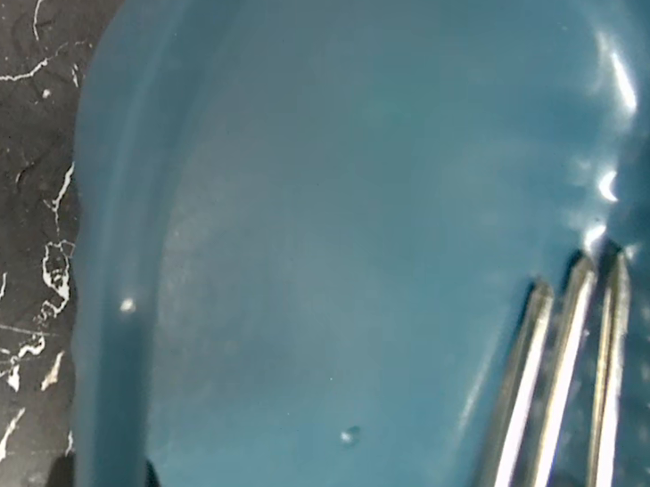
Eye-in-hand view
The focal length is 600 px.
Pixel [612, 291] and pixel [119, 444]: which is further from the camera?
pixel [612, 291]
Pixel [67, 142] or pixel [165, 459]: which one is nearer the camera?
pixel [165, 459]
Work out how far pixel [593, 358] is from the camera's viewpoint. Roughly is fine.
0.19 m
Between pixel [165, 459] and pixel [590, 138], what's the distance? Roughly is fine.
0.12 m
How far back from the lens is pixel [590, 138]? Roughly is fine.
0.17 m
